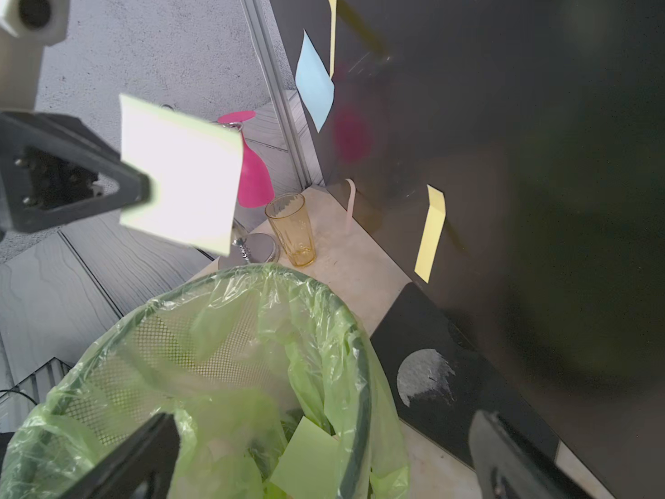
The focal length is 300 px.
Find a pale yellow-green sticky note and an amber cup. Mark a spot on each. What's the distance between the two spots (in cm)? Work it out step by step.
Pale yellow-green sticky note: pixel (179, 176), depth ≈ 18.4 cm
Amber cup: pixel (291, 229), depth ≈ 58.6 cm
Difference in the image plane ≈ 2.8 cm
Depth difference = 58.6 − 18.4 = 40.2 cm
Total distance = √(difference in the image plane² + depth difference²) = √(2.8² + 40.2²) = 40.3 cm
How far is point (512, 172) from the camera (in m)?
0.152
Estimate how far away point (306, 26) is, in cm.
31.3
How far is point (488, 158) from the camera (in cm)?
16.3
